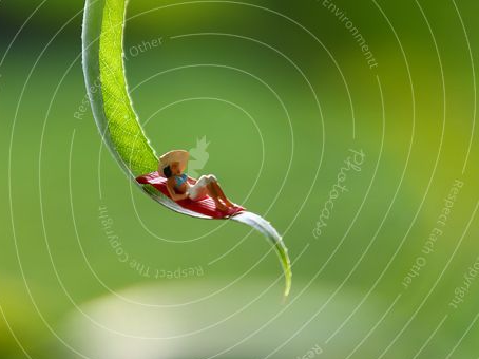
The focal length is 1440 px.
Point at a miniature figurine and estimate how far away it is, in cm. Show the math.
Pixel: (190, 186)
Edge pixels: (158, 159), (236, 209)
Size in pixels = sqrt((236 - 158)^2 + (209 - 159)^2) = 93 px
Real size ≈ 1.8 cm
Depth = focal length * real size / size in pixels = 1440 * 1.8 / 93 = 27.9 cm
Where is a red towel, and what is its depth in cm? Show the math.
Pixel: (189, 203)
Edge pixels: (136, 176), (233, 215)
Size in pixels = sqrt((233 - 136)^2 + (215 - 176)^2) = 105 px
Real size ≈ 2.0 cm
Depth = focal length * real size / size in pixels = 1440 * 2.0 / 105 = 27.4 cm
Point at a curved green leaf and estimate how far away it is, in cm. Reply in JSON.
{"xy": [119, 97], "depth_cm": 28.4}
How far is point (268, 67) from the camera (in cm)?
30.6
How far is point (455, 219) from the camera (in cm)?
30.4
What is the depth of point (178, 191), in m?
0.278
